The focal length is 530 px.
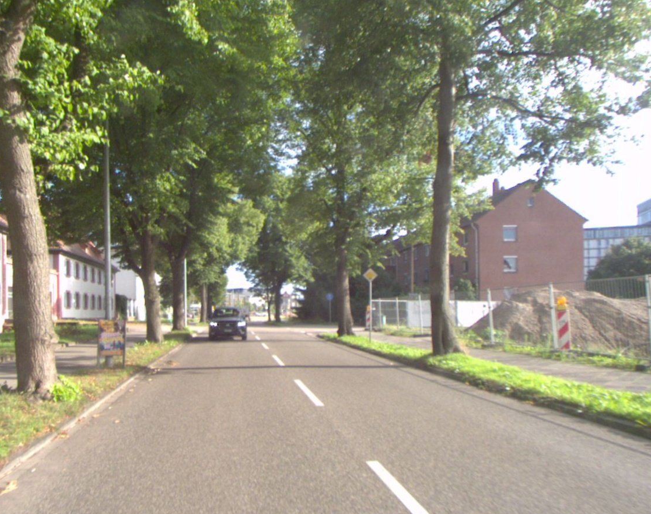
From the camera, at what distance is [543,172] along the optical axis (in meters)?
14.6

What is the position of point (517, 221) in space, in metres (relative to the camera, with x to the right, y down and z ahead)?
(16.17, -2.85, 51.76)

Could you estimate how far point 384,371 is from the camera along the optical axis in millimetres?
13686

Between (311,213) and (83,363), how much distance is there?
636 inches

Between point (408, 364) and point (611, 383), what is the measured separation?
16.4ft

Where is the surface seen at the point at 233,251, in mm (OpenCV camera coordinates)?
(-10414, -588, 57524)

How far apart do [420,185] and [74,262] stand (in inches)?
1425

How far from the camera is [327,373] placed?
12851mm

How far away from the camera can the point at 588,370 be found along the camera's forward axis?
1305 cm

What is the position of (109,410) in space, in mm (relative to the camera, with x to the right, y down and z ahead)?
(-3513, 2476, 7920)

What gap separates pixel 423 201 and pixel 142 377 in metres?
18.0

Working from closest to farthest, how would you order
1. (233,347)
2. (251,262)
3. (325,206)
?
(233,347) < (325,206) < (251,262)

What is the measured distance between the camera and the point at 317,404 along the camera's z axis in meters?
8.90

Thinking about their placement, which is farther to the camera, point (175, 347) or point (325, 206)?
point (325, 206)

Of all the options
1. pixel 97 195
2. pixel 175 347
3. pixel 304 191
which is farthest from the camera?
pixel 304 191

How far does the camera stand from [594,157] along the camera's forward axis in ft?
48.5

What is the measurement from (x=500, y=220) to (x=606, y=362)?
3886cm

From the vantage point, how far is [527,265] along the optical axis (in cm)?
5155

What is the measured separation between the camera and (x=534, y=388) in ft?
33.3

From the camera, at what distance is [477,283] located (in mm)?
51018

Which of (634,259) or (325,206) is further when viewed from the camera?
(634,259)

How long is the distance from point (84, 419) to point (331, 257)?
18188 millimetres

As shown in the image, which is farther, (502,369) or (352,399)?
(502,369)
